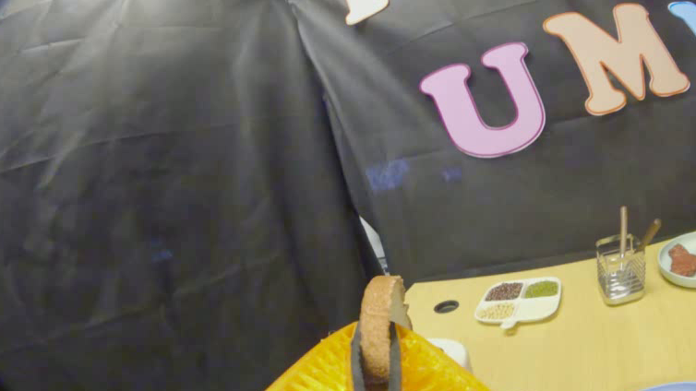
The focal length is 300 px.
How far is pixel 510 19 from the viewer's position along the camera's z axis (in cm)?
60.8

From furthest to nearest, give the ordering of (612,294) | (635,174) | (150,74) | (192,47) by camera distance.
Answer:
(192,47) → (150,74) → (635,174) → (612,294)

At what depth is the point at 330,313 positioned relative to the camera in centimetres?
77.5

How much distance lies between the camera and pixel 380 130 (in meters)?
0.911

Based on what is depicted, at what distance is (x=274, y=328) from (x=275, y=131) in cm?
60.9

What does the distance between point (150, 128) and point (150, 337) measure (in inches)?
20.75

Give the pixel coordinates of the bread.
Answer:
[380, 317]

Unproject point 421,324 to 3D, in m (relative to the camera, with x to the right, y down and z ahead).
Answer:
(0.142, 0.297, 0.544)

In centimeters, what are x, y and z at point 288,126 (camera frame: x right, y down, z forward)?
(-18.2, -23.7, 88.0)

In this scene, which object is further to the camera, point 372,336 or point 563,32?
point 563,32

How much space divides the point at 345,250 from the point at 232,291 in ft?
1.194

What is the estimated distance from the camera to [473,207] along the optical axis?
77.6cm

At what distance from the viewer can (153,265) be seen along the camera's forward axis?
20.64 inches

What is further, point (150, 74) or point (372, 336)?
point (150, 74)

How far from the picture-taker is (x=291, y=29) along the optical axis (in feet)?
3.322

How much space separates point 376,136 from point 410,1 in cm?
55.1

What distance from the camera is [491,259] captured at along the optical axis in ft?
2.497

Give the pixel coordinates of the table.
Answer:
[641,345]

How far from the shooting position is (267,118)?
836mm
